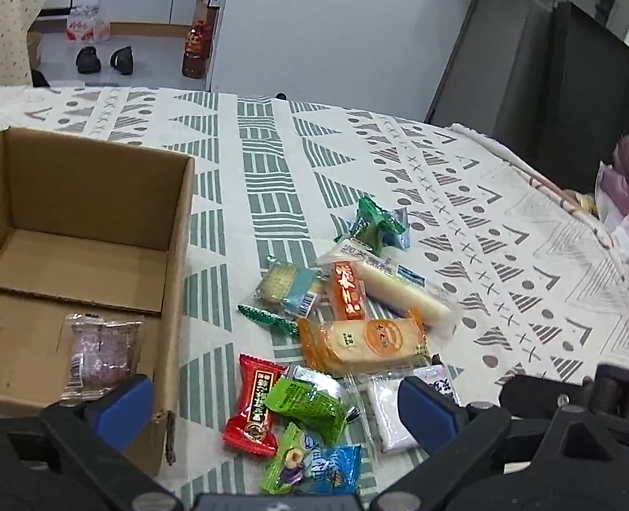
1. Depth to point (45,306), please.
Looks like 25.2 cm.
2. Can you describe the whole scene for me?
Colourful packaged snacks are heaped on a white cloth with green and grey shapes, and an open brown cardboard box on the left has one packet inside. Black gripper parts with blue pads reach in from the bottom. In the background are a pale panel, a bottle of dark reddish liquid and a pair of dark shoes on the floor.
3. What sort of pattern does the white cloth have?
It has bands of green and grey geometric shapes, including striped triangles and dots.
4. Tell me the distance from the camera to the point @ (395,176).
I'd estimate 54.5 cm.
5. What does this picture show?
A pile of small wrapped snacks lies on a patterned cloth beside an open cardboard box, with dark gripper parts along the bottom edge.
